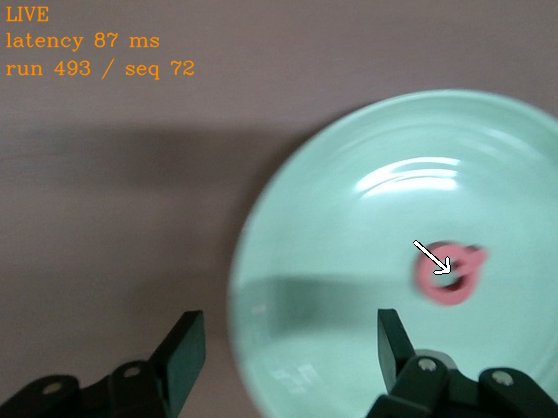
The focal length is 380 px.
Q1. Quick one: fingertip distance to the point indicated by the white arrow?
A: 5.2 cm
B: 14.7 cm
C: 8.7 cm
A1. C: 8.7 cm

